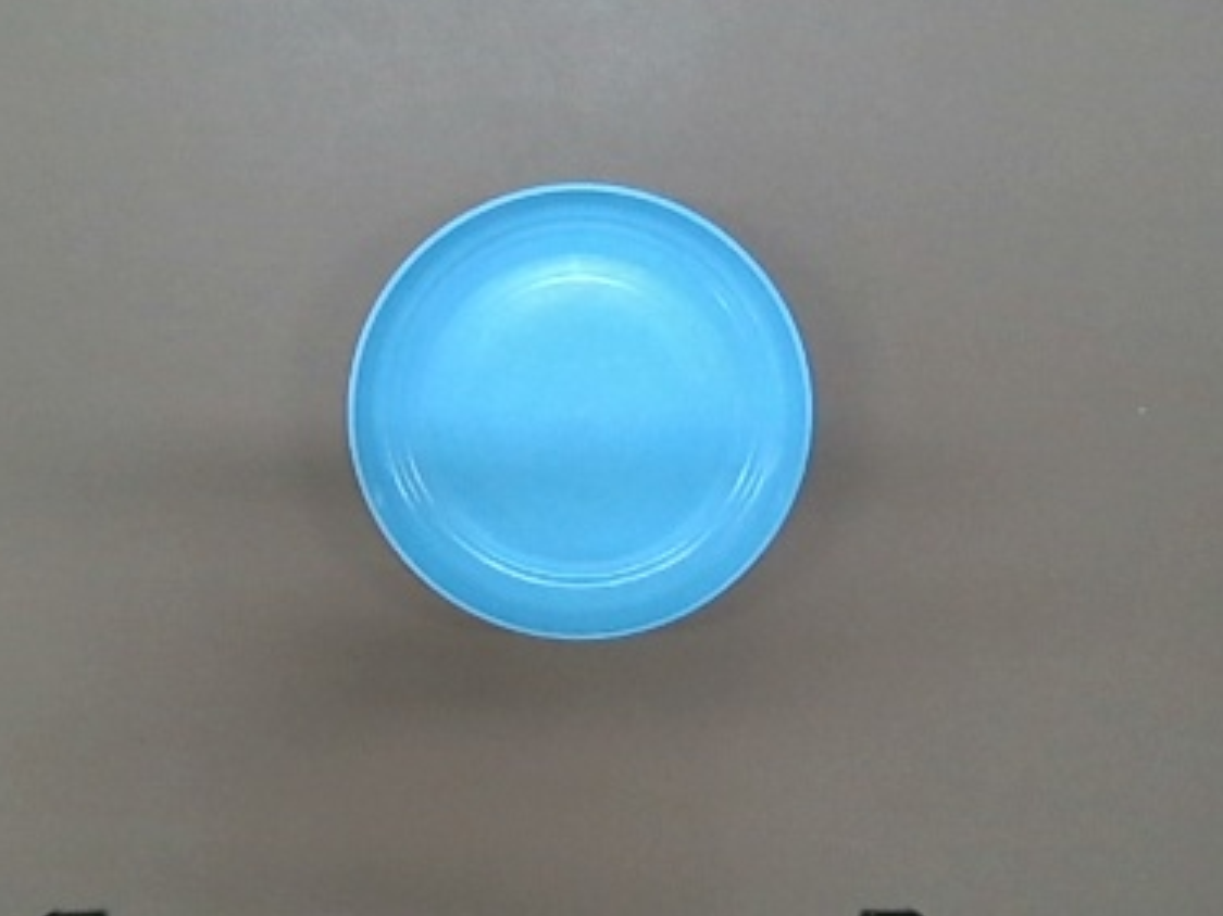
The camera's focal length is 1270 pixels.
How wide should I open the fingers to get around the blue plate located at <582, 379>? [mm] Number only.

197

